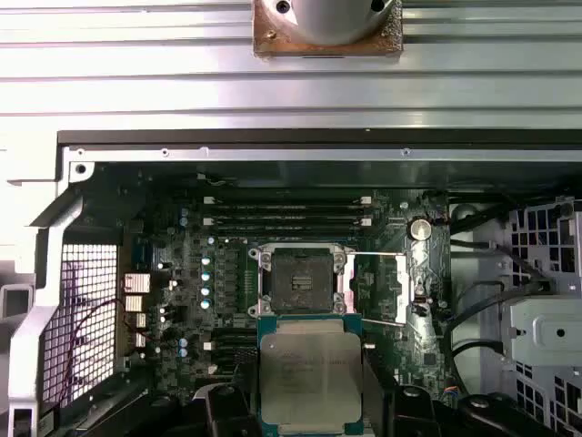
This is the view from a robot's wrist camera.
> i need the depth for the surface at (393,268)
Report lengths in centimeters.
Depth: 34.7 cm.
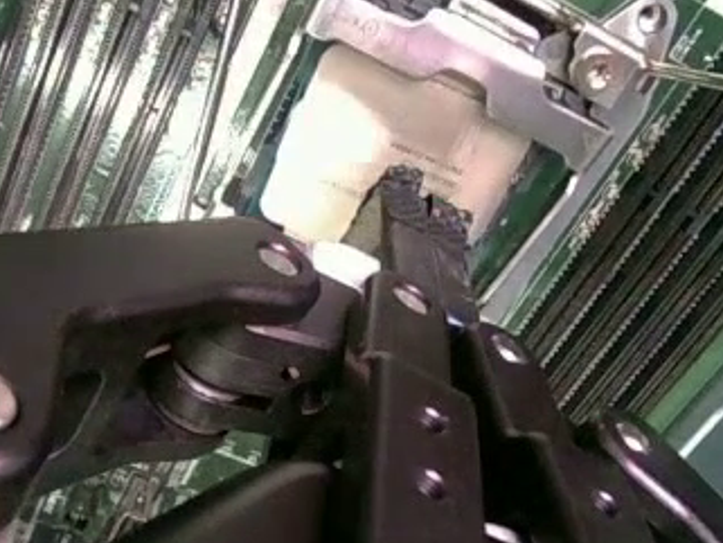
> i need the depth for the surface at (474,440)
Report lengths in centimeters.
Depth: 9.4 cm.
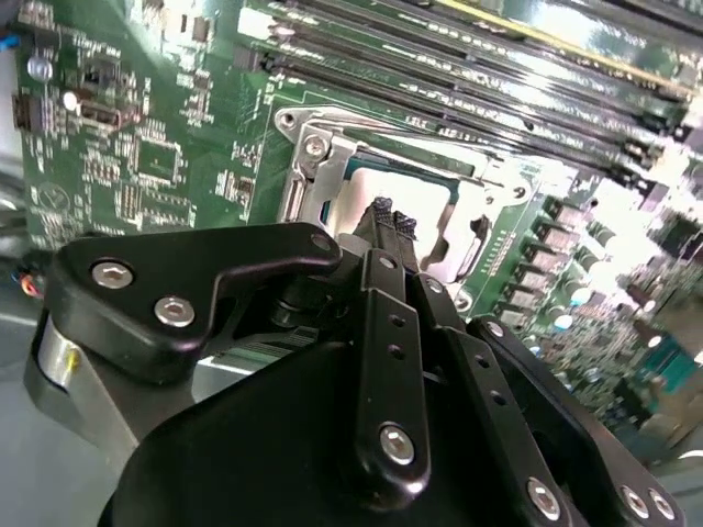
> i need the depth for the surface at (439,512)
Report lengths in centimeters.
Depth: 6.4 cm.
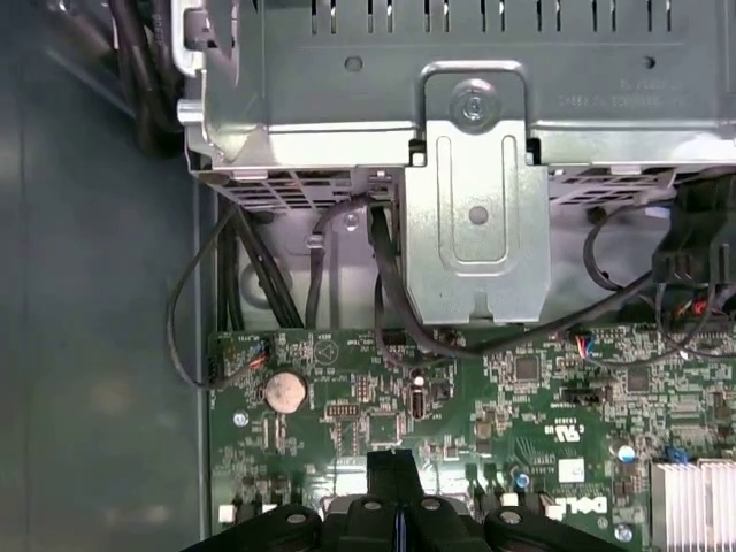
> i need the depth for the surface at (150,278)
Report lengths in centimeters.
Depth: 18.0 cm.
